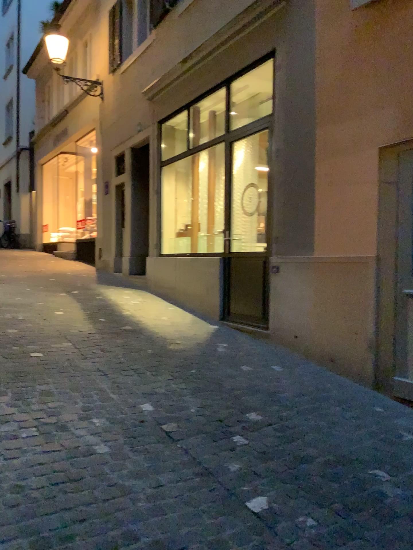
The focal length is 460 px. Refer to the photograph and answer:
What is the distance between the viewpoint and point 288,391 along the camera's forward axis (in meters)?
3.64

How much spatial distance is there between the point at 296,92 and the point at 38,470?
4016 mm

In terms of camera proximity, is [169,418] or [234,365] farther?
[234,365]

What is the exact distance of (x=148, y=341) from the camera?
15.6 feet

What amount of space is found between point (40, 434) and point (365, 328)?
8.60 ft

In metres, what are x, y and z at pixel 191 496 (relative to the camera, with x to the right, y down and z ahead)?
(-0.07, 1.13, 2.26)

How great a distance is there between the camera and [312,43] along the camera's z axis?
442 centimetres

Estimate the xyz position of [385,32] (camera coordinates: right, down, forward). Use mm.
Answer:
(1437, -1899, 3648)

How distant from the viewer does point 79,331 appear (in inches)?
195

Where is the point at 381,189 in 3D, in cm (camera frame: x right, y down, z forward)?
(141, -64, 366)

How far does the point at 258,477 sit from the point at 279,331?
2.45 metres

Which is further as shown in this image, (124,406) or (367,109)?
(367,109)

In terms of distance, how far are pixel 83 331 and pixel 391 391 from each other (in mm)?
3123

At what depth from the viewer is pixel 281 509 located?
223 cm

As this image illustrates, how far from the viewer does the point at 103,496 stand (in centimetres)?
217

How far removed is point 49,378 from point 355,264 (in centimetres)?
270

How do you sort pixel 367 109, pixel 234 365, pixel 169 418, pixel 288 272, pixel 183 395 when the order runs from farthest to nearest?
pixel 288 272 → pixel 234 365 → pixel 367 109 → pixel 183 395 → pixel 169 418

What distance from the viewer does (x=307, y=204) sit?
4.45 m

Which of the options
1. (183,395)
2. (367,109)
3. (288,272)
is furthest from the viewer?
(288,272)

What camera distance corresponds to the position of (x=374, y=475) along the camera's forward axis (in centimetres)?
254

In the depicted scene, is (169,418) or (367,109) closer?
(169,418)

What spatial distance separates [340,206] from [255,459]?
2.39m

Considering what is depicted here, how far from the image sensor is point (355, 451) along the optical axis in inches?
109
